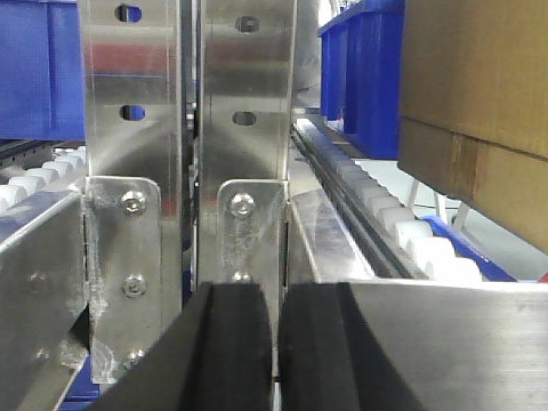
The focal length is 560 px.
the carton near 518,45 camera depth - 337 millimetres
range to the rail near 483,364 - 146 millimetres
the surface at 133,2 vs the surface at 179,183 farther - the surface at 179,183
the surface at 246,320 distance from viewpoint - 93 millimetres
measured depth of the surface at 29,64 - 619 millimetres
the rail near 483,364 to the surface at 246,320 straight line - 80 millimetres
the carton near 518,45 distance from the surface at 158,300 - 259 millimetres
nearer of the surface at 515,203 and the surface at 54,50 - the surface at 515,203
